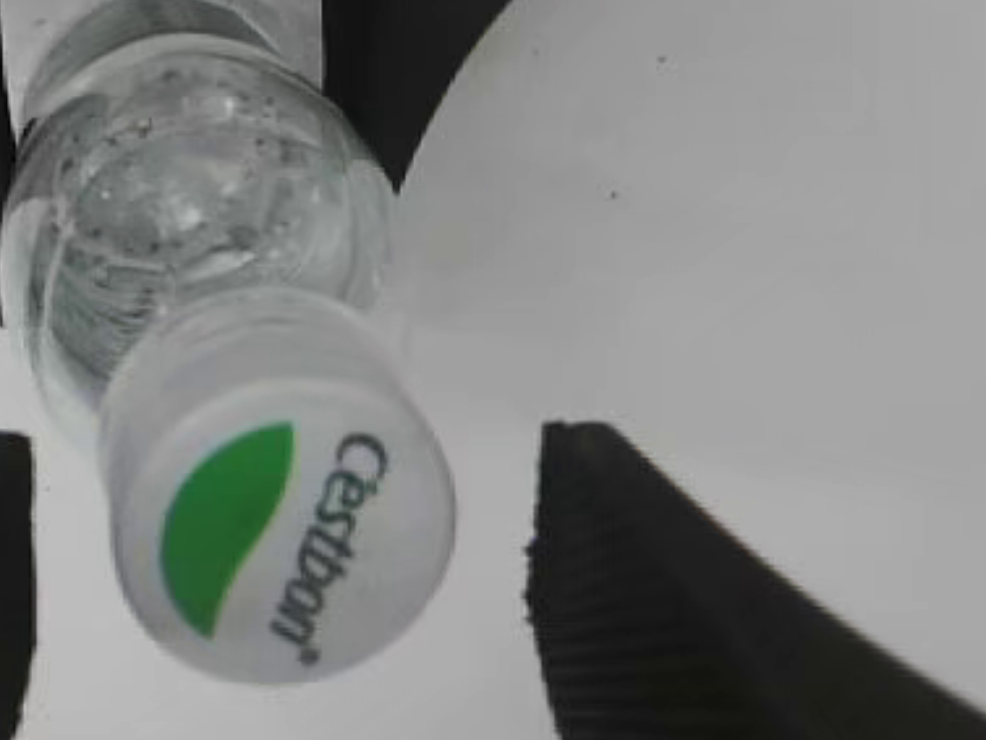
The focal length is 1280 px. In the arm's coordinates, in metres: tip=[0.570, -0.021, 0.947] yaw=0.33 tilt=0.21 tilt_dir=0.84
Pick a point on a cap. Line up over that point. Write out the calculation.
Cap: pixel (278, 524)
Spot straight below the gripper: (294, 527)
Gap right in the image ≈ -0.002 m
Gap up in the image ≈ 0.005 m
Image right, in the arm's axes = (cos(yaw), sin(yaw)) = (cos(0.33), sin(0.33)) = (0.946, 0.324)
Image up, in the arm's axes = (-sin(yaw), cos(yaw)) = (-0.324, 0.946)
Move = gap right × image right + gap up × image up = -0.002 × (0.946, 0.324) + 0.005 × (-0.324, 0.946) = (-0.004, 0.004) m
Target = tip + move = (0.570, -0.021) + (-0.004, 0.004) = (0.566, -0.017) m
Length of the move = √((-0.004)² + 0.004²) = 0.006 m
Lined up to begin with (within 0.02 m)? 0.006 < 0.02, so yes
